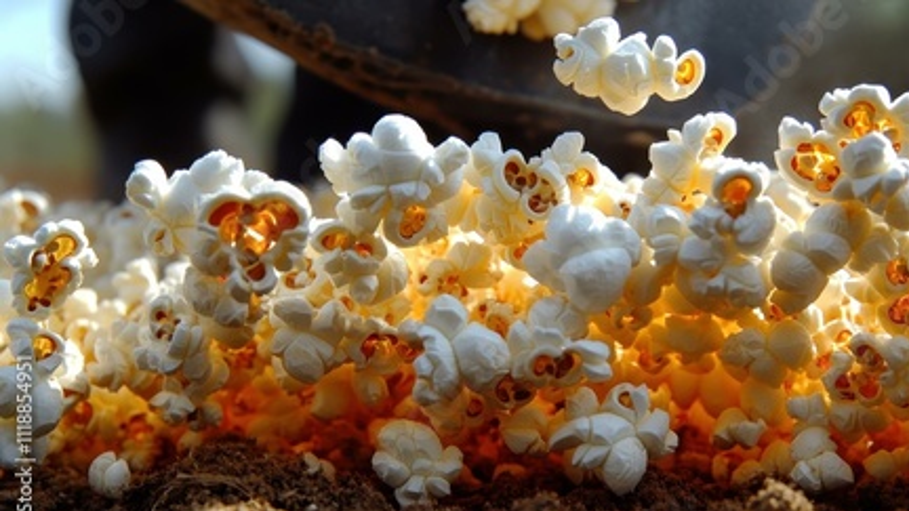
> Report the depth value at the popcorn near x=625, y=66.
44.8 cm
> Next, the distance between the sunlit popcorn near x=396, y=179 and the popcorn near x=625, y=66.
6.1 cm
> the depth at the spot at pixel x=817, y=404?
44.9 cm
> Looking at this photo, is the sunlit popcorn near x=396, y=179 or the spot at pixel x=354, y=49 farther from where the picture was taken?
the spot at pixel x=354, y=49
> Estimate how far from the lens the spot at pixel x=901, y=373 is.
43.7 cm
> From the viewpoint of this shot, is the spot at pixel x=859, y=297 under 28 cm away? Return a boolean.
false
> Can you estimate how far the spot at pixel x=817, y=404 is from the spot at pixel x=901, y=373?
2.3 cm
